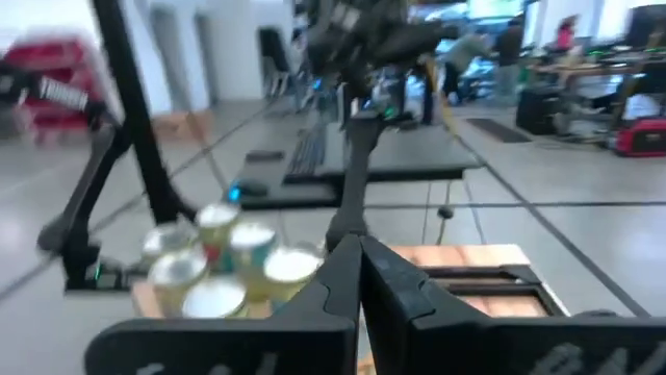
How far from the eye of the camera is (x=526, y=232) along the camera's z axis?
2.456 metres

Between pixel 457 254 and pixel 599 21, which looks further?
pixel 599 21

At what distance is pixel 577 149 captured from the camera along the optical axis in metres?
3.971

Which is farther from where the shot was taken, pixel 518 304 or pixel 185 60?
pixel 185 60

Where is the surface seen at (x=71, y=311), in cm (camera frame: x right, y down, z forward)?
(-144.2, 68.0, 186.8)

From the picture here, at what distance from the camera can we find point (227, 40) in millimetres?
5746

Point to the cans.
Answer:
[224,265]

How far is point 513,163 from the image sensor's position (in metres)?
3.716

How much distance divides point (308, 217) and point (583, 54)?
14.805 feet

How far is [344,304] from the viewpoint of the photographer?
0.063 meters

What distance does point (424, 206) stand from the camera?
2883 millimetres

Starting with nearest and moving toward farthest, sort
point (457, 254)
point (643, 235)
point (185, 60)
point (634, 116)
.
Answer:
1. point (457, 254)
2. point (643, 235)
3. point (634, 116)
4. point (185, 60)

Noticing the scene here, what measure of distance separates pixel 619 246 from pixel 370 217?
66.80 inches

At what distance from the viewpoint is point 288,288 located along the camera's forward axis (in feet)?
1.274

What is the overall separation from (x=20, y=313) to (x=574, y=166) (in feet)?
15.467

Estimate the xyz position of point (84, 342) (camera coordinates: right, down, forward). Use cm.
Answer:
(-122.0, 75.8, 166.8)

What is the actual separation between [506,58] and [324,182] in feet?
17.573

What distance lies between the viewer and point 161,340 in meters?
0.035
